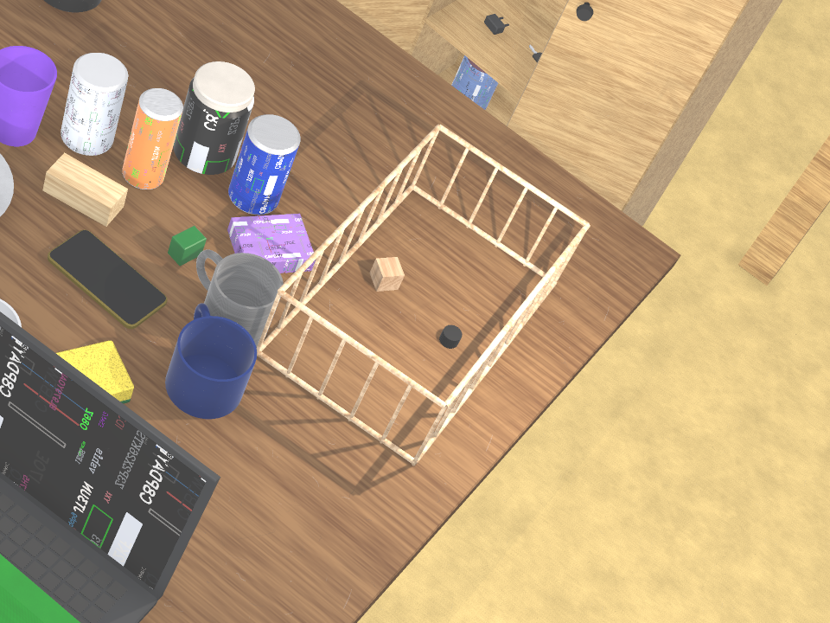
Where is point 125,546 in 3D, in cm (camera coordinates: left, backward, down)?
(29.8, -171.8, 24.2)

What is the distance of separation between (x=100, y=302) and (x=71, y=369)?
31.8 cm

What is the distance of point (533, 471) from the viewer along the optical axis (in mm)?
2814

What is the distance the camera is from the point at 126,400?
1878 mm

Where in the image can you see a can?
[93, 103]

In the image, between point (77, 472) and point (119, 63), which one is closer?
point (77, 472)

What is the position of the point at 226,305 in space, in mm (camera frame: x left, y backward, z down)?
(215, -1909, -7)

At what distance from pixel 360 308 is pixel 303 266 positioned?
171 millimetres

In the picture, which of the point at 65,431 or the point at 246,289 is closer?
the point at 65,431

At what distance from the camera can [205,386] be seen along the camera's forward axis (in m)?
1.852

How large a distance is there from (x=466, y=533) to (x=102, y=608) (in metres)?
1.070

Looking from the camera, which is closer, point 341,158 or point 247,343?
point 247,343

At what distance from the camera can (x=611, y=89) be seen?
2786 mm

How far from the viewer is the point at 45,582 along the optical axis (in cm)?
170.6

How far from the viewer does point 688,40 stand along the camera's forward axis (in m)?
2.678

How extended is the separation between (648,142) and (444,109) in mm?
628

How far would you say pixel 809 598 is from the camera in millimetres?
2825

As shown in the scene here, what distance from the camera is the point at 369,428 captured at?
195.1 cm
